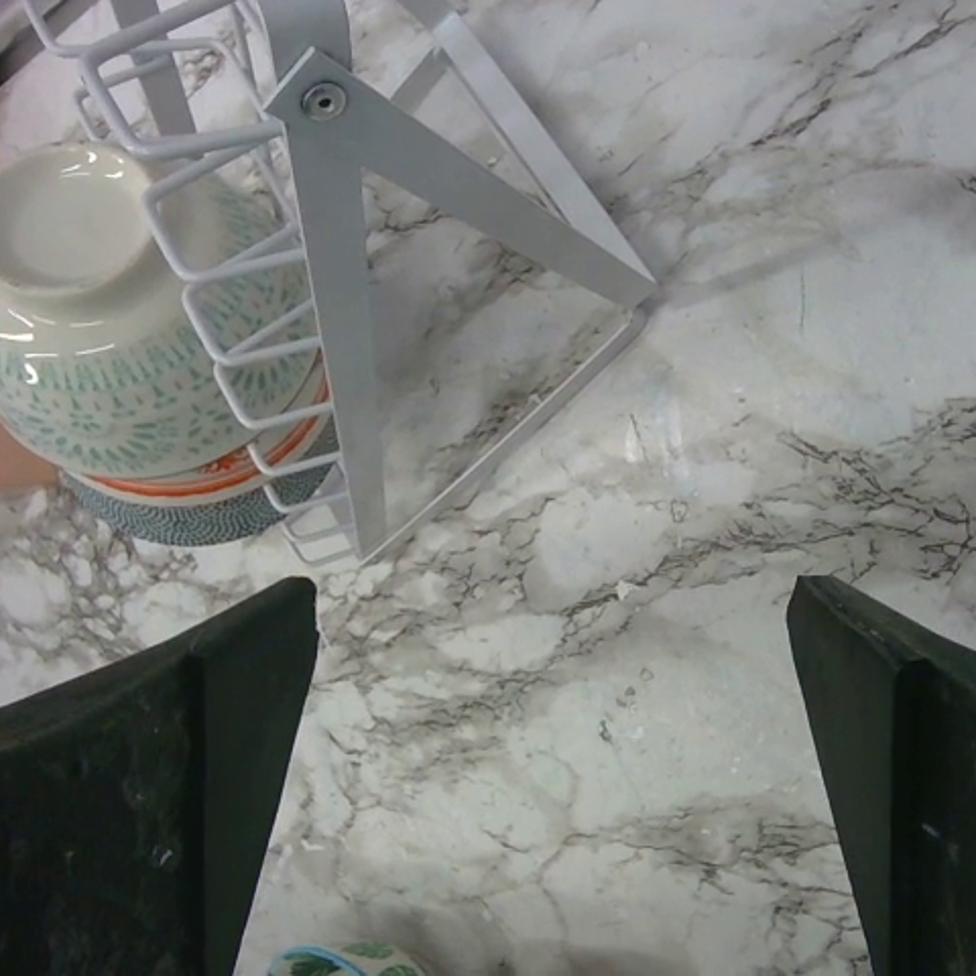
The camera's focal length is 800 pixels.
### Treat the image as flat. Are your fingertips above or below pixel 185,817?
above

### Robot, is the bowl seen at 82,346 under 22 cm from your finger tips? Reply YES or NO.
YES

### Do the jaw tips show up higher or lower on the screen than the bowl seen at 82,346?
lower

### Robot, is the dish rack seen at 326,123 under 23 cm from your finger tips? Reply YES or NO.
YES

